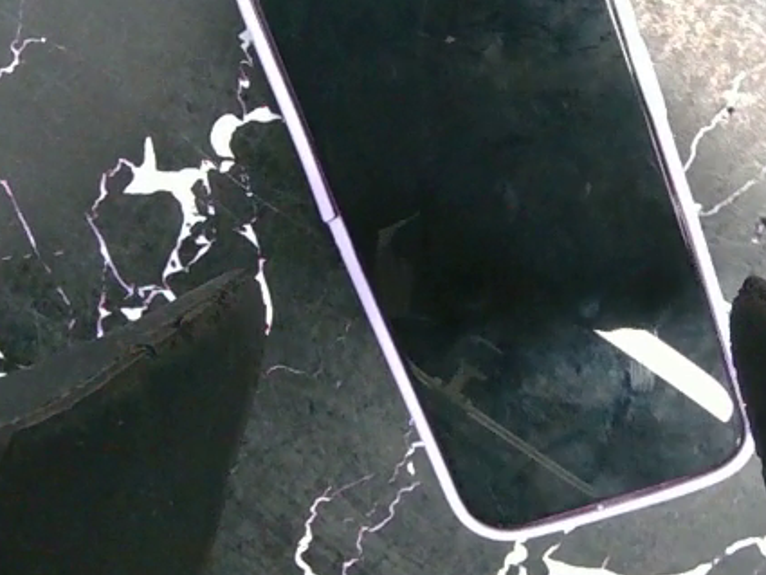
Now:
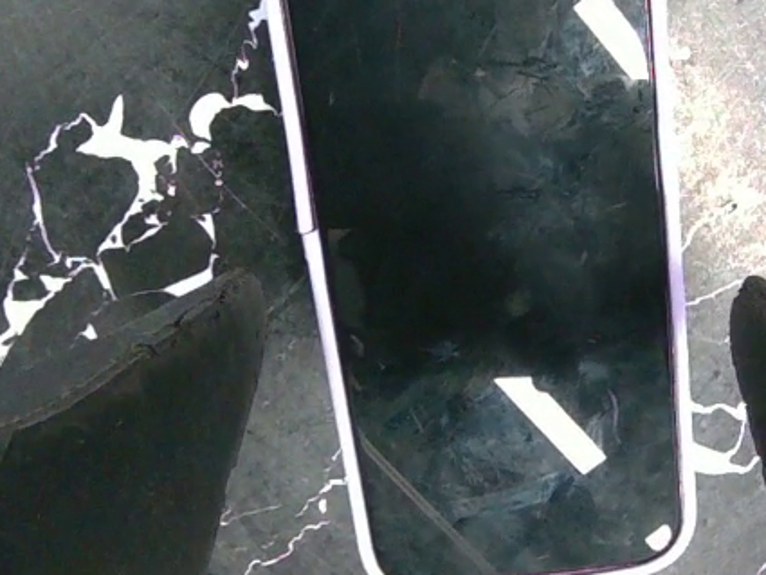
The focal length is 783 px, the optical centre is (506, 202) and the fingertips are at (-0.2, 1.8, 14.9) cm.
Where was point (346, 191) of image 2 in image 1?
[358, 175]
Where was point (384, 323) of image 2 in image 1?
[420, 289]
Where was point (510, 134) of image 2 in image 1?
[492, 89]
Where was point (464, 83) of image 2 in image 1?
[438, 52]
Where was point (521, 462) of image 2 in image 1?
[577, 393]
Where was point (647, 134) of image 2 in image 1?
[621, 60]
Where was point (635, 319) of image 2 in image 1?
[652, 238]
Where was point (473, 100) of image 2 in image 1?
[450, 65]
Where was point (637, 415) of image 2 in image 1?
[676, 328]
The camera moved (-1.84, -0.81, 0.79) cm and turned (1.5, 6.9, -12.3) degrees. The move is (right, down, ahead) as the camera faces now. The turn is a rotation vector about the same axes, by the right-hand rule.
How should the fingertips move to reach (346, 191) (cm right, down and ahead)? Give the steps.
In image 1: (358, 175)
Lens distortion: small
Corrected for the turn = (358, 175) rotated by (-1.5, -6.9, 12.3) degrees = (266, 153)
Shift in x = 266 − 346 = -80 px
Pixels from centre = 266 − 506 = -240 px
Depth = (focal length × move right − pixels from centre × move ahead) / shift = (783 × (-1.84) − (-240) × 0.79) / (-80) = (-1440.72 − (-189.6)) / (-80) = -1251.12 / (-80) = 15.6 cm
Right of the camera = (x − centre x) × depth / focal length = (346 − 506) × 15.6 / 783 = -3.2 cm
Down from the camera = (y − centre y) × depth / focal length = (191 − 202) × 15.6 / 783 = -0.2 cm
Offset = (right, down, depth) − fingertips = (-3.2, -0.2, 15.6) − (-0.2, 1.8, 14.9) = (-3.0, -2.0, 0.7) cm
Would the fingertips close on that exact spot? no
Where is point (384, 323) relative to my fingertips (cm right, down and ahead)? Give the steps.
In image 1: (420, 289)
Lens distortion: small
Corrected for the turn = (420, 289) rotated by (-1.5, -6.9, 12.3) degrees = (304, 281)
Shift in x = 304 − 384 = -80 px
Pixels from centre = 304 − 506 = -202 px
Depth = (focal length × move right − pixels from centre × move ahead) / shift = (783 × (-1.84) − (-202) × 0.79) / (-80) = (-1440.72 − (-159.58)) / (-80) = -1281.14 / (-80) = 16.0 cm
Right of the camera = (x − centre x) × depth / focal length = (384 − 506) × 16.0 / 783 = -2.5 cm
Down from the camera = (y − centre y) × depth / focal length = (323 − 202) × 16.0 / 783 = 2.5 cm
Offset = (right, down, depth) − fingertips = (-2.5, 2.5, 16.0) − (-0.2, 1.8, 14.9) = (-2.3, 0.7, 1.1) cm
Would the fingertips close on that exact spot? maybe
